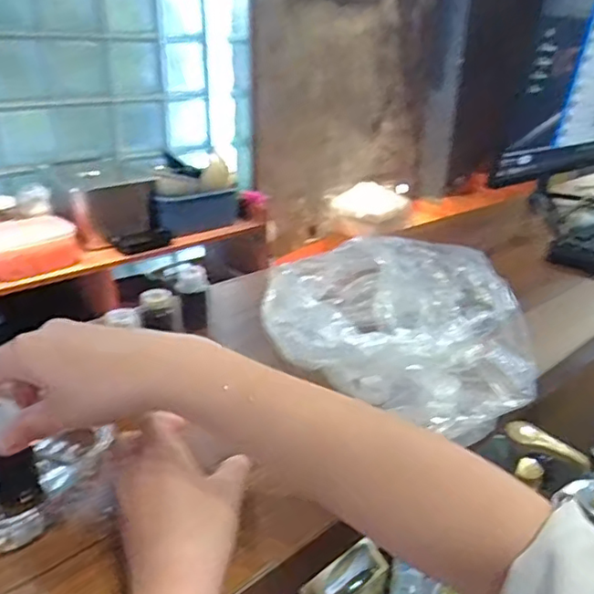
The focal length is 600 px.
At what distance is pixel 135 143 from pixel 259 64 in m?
0.736

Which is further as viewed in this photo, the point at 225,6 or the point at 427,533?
the point at 225,6

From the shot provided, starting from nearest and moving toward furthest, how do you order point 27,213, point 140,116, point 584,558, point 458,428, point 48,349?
point 584,558 < point 48,349 < point 458,428 < point 27,213 < point 140,116

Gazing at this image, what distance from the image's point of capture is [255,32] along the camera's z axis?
248.6 cm

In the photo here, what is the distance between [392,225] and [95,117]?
4.174 ft

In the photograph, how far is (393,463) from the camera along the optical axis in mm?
297

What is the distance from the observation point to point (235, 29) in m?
2.303

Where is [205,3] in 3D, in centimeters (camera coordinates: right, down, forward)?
(-31.1, -102.7, 218.1)

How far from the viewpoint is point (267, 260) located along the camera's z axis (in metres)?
2.288

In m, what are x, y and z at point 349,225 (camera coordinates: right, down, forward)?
(0.263, -0.348, 2.948)

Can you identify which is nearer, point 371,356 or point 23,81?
point 371,356

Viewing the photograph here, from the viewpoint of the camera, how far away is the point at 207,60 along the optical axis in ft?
7.405

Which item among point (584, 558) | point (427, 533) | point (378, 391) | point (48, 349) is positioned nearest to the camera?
point (584, 558)

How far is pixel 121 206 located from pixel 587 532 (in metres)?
1.994

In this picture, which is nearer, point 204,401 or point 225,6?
point 204,401

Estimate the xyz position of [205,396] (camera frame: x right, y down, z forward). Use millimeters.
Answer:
(-45, 51, 308)

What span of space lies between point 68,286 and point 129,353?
1.599m

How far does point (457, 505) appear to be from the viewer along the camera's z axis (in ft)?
0.953

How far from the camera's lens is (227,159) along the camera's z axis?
2511 millimetres

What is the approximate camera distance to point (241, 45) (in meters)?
2.343

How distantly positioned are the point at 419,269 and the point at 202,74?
1885 millimetres

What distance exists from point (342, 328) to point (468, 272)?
0.138m

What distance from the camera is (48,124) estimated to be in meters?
1.936
